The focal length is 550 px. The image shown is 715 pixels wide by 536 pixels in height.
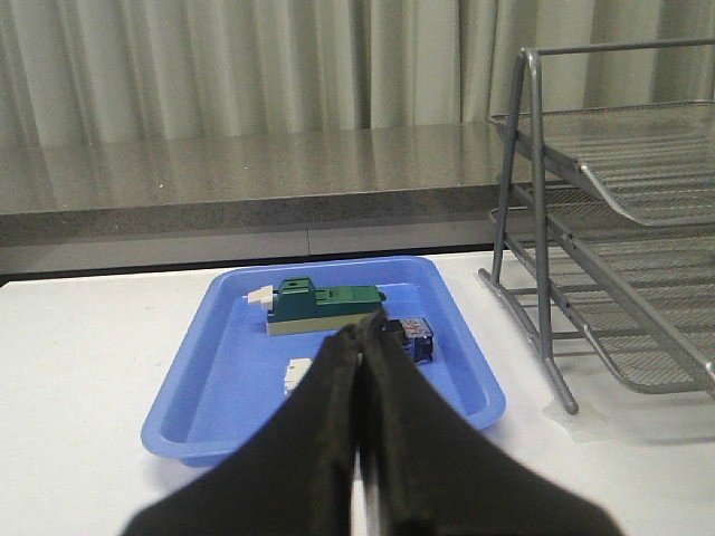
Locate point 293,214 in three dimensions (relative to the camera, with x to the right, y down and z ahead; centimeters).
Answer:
(-8.7, -3.8, 73.5)

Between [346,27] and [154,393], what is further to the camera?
[346,27]

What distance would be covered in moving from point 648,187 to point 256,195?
1.564 feet

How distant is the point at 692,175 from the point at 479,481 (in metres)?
0.49

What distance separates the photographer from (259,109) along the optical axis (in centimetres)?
128.6

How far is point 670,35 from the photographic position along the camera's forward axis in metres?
1.22

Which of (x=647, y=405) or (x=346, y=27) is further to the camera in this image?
(x=346, y=27)

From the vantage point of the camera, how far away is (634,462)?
37.4 cm

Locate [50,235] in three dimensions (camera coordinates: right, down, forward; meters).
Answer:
(-0.409, -0.011, 0.734)

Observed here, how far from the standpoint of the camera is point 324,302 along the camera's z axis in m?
0.56

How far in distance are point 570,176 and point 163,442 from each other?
0.35 meters

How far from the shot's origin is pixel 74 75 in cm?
122.5

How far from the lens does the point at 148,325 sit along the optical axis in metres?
0.61

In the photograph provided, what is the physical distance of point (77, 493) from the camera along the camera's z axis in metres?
0.38

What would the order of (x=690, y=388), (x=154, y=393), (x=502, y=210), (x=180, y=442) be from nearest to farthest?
(x=690, y=388) → (x=180, y=442) → (x=154, y=393) → (x=502, y=210)

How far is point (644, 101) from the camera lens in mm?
1260

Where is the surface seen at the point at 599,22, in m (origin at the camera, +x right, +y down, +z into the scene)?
(0.538, -0.492, 1.234)

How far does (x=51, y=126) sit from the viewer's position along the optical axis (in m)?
1.22

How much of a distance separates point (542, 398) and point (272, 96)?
100.4cm

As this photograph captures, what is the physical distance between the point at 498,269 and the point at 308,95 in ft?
2.57

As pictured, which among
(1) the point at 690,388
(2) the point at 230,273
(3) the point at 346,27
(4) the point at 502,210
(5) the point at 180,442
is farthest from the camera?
(3) the point at 346,27

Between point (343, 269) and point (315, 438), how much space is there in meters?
0.59

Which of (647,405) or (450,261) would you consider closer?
(647,405)
